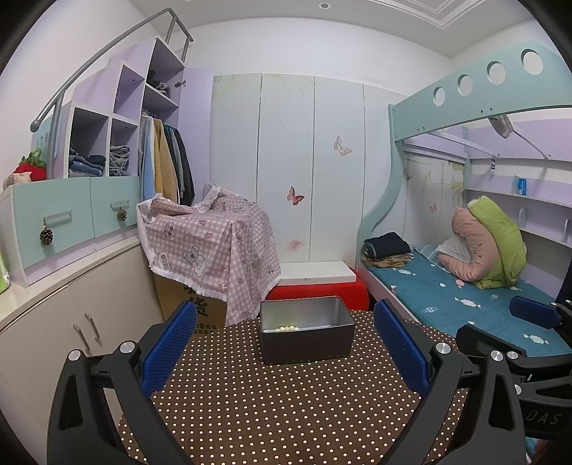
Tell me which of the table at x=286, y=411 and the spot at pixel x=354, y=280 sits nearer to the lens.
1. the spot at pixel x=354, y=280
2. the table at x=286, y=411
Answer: 2.
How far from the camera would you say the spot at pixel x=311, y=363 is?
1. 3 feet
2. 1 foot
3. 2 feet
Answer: 2.
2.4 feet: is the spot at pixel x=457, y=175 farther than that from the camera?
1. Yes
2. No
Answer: 1.
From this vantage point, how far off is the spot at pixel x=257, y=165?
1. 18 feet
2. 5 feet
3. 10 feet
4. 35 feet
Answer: 2.
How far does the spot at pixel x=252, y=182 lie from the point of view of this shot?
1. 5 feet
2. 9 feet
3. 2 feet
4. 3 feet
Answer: 1.
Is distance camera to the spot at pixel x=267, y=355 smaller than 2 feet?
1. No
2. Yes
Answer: 2.
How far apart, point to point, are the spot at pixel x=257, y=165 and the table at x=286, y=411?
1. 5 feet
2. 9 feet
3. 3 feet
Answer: 1.
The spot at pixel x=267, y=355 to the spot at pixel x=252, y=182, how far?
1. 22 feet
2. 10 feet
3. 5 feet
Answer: 3.
